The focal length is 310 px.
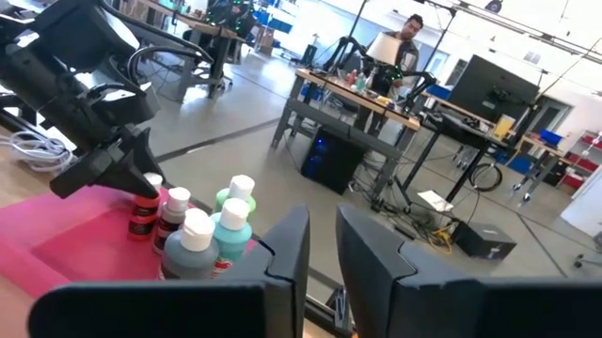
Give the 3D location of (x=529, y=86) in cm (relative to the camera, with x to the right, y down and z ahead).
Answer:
(189.7, -65.3, 249.7)

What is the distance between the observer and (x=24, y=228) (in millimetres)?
348

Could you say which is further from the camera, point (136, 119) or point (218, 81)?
point (218, 81)

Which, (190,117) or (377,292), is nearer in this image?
(377,292)

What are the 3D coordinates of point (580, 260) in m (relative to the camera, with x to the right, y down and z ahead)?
(3.212, 1.083, 3.456)

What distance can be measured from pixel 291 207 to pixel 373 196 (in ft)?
3.178

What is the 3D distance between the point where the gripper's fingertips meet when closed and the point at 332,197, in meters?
2.628

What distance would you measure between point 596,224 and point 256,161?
5080 millimetres

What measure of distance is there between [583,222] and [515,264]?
109.09 inches

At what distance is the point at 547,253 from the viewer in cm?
341.2

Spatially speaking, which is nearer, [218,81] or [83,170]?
[83,170]

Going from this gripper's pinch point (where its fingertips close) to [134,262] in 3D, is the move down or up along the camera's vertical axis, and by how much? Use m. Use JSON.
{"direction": "down", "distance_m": 0.110}

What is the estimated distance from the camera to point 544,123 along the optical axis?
5228 millimetres

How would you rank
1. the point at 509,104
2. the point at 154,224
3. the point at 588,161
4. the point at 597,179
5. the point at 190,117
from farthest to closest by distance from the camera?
the point at 588,161, the point at 597,179, the point at 190,117, the point at 509,104, the point at 154,224

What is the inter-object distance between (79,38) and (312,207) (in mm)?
2204

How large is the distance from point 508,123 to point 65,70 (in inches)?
117.38

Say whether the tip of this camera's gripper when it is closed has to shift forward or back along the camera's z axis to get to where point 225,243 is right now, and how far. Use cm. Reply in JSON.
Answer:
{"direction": "forward", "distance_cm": 20.1}

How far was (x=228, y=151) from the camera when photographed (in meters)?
2.734

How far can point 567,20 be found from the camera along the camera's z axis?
13.282ft

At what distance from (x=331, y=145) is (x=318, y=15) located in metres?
3.281

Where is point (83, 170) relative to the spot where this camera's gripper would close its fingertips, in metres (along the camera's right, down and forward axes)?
(-0.224, -0.014, 0.191)

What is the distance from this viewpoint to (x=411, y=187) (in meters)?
3.411

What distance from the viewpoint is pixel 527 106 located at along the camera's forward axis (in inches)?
98.01

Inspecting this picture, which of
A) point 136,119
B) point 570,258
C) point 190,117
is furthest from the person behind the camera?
point 570,258

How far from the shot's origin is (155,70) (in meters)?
3.435

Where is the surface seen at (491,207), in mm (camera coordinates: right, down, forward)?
(2582, 553, 4079)

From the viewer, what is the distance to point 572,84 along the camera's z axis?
16.087ft
